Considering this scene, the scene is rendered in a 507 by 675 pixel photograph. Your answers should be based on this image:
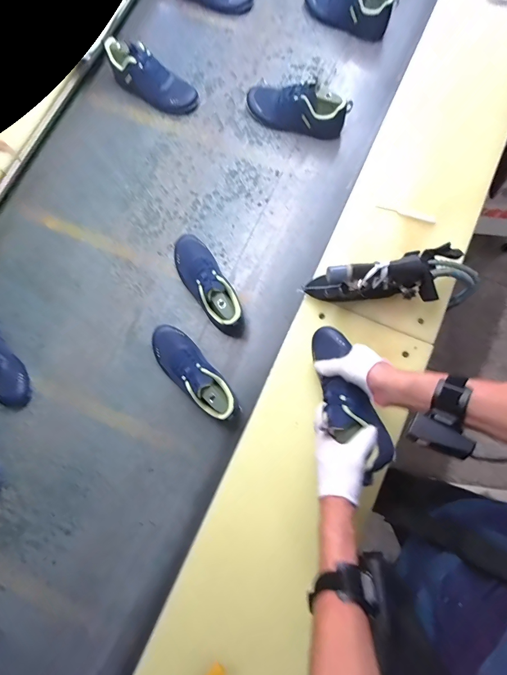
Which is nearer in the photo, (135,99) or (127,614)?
(127,614)

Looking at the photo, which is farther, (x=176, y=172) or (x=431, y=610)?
(x=176, y=172)

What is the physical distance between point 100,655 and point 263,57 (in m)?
1.410

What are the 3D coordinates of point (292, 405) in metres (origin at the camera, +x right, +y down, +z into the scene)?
(0.074, 0.130, 0.608)

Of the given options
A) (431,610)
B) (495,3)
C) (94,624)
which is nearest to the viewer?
(431,610)

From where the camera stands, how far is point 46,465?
0.659m

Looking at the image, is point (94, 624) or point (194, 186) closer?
point (94, 624)

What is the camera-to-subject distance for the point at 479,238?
1.374 metres

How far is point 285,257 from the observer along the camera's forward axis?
74.0 cm

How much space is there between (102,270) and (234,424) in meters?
0.475

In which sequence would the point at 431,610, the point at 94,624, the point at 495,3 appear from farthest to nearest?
the point at 495,3 > the point at 94,624 > the point at 431,610

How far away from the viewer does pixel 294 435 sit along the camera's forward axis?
606 mm

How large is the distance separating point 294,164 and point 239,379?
543 millimetres

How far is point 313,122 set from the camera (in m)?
0.764

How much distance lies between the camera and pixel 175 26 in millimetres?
903

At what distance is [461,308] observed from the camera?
1379 mm

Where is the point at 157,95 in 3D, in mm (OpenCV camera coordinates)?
(-248, -623, 819)

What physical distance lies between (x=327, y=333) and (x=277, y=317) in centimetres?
17.0

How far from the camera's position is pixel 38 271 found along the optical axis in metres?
0.769

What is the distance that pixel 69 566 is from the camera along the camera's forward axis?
616 millimetres

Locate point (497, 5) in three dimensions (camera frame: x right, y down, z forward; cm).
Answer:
(63.4, -86.3, 82.7)

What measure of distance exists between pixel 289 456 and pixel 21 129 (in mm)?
1004

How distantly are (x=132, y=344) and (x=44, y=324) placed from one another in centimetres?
22.2
